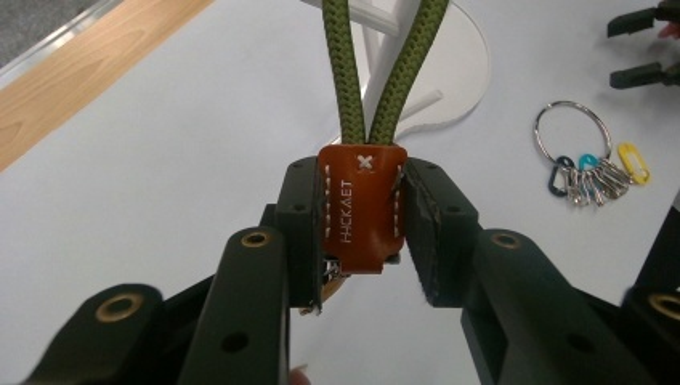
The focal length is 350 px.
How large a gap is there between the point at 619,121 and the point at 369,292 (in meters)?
0.34

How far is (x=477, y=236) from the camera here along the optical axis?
7.9 cm

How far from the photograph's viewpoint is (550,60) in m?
0.39

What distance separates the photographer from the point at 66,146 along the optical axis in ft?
0.97

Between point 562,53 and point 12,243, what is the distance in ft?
1.85

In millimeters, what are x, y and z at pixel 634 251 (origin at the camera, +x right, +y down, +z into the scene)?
(294, 58, 346)

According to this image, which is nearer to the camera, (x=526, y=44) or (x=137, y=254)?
(x=137, y=254)

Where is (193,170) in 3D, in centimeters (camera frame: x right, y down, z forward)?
(-13.0, -1.9, 30.7)

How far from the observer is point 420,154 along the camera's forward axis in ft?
1.12

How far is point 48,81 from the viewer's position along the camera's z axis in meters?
0.33

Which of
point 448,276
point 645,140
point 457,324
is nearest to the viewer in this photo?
point 448,276

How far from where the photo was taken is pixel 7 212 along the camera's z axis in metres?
0.28

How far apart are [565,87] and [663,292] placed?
39.5 centimetres

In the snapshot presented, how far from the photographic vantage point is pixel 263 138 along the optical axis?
323 millimetres

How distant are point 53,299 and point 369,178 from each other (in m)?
0.30

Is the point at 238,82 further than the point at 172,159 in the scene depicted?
Yes

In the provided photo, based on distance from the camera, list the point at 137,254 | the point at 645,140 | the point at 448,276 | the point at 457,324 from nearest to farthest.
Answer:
1. the point at 448,276
2. the point at 137,254
3. the point at 457,324
4. the point at 645,140

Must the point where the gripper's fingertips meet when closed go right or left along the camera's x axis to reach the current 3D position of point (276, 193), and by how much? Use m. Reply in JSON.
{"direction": "left", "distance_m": 0.061}

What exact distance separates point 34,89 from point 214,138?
0.18 m

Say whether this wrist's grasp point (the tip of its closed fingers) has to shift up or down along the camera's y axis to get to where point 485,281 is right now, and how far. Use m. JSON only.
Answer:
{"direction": "down", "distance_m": 0.023}

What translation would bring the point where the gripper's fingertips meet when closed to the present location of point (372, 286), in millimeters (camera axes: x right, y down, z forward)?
(24, 86, 195)

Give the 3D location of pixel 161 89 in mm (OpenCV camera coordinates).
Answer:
(-166, -96, 321)

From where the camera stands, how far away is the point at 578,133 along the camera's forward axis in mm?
371

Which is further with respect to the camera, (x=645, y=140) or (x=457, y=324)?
(x=645, y=140)

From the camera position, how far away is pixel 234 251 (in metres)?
0.07

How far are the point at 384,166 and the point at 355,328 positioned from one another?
228 mm

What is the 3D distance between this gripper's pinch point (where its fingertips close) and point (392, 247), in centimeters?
2.4
